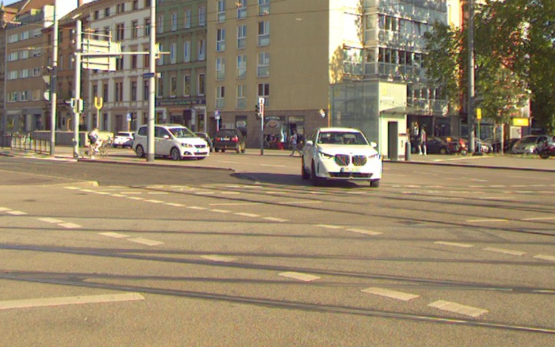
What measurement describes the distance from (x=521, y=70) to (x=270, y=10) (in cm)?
2088

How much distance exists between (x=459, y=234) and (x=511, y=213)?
3282mm

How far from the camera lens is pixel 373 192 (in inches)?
636

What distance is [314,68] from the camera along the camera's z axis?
54546mm

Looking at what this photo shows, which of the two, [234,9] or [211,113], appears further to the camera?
[234,9]

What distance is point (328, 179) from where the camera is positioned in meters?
20.2

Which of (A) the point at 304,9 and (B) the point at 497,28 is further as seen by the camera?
(A) the point at 304,9

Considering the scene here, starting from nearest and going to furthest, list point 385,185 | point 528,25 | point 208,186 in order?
point 208,186 → point 385,185 → point 528,25

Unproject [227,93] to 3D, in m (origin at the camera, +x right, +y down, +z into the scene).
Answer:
(-4.78, -7.33, 62.06)

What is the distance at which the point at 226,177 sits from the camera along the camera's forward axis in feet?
65.3

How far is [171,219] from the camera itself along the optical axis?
10407 millimetres

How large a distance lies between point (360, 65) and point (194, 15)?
1874 centimetres

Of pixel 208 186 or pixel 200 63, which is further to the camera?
pixel 200 63

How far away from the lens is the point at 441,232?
10.2 meters

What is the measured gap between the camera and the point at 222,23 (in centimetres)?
6226

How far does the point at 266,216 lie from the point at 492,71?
137 ft

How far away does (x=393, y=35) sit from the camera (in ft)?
190

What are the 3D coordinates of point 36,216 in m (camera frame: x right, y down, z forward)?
(-3.87, 0.68, 10.29)

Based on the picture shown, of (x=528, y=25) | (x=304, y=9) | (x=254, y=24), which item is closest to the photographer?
(x=528, y=25)

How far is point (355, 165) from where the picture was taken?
19032 mm

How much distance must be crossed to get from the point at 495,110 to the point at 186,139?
906 inches

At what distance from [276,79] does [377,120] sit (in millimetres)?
21580

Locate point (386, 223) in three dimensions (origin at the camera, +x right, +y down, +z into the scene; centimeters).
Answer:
(169, 75, 1078)
